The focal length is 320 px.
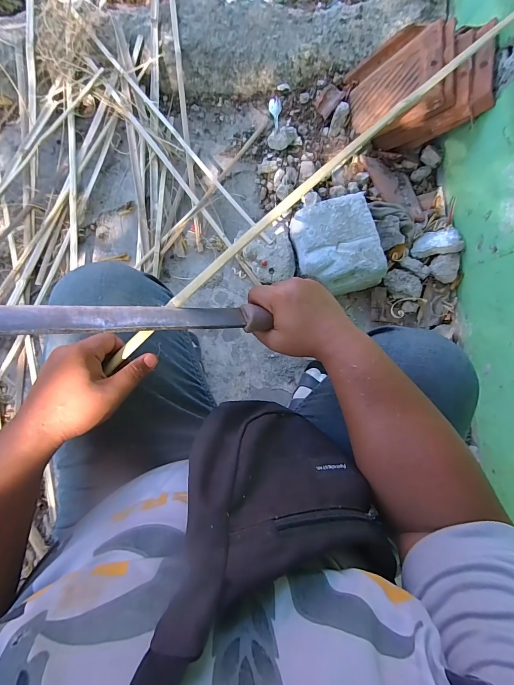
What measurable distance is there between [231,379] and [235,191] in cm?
51.9

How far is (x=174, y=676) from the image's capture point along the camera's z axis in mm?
157

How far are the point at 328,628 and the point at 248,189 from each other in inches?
36.44

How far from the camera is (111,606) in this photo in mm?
187

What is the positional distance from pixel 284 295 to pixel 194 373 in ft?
0.567

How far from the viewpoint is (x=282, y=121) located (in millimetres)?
925

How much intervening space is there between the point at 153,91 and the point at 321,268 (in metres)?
0.660

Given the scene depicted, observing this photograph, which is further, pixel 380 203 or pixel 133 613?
pixel 380 203

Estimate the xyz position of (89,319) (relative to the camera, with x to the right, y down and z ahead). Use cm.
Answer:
(-16.0, -2.2, 31.0)

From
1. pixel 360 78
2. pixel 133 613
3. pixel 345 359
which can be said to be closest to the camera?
pixel 133 613

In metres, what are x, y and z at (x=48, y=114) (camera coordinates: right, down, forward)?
(-0.539, -0.588, 0.839)

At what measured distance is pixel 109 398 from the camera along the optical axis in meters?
0.319

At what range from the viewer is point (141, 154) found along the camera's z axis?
2.826ft

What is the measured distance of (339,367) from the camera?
0.345m

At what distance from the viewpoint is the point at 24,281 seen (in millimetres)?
798

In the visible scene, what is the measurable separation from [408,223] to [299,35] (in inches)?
24.19

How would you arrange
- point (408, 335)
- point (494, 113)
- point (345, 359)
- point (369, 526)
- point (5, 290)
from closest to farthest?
1. point (369, 526)
2. point (345, 359)
3. point (408, 335)
4. point (494, 113)
5. point (5, 290)

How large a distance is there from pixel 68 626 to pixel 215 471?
121mm

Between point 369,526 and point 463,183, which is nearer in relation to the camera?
point 369,526

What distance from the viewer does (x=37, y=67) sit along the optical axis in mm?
843

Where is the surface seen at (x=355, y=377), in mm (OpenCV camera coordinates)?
(101, 36, 332)

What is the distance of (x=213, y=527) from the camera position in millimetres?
223

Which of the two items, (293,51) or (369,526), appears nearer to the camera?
(369,526)
